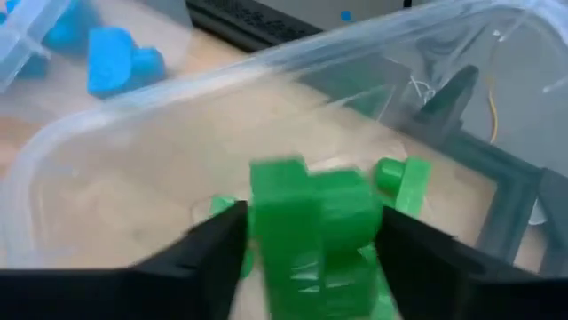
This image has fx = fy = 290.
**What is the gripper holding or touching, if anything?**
A green block

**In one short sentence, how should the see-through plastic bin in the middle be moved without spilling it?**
Keep it level and lift it gently by its rim.

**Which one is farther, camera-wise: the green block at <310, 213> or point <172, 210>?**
point <172, 210>

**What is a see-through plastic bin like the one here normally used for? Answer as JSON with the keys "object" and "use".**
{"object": "see-through plastic bin", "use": "storing and sorting small items"}

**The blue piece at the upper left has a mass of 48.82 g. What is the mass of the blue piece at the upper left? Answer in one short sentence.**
The blue piece has a mass of 48.82 g.

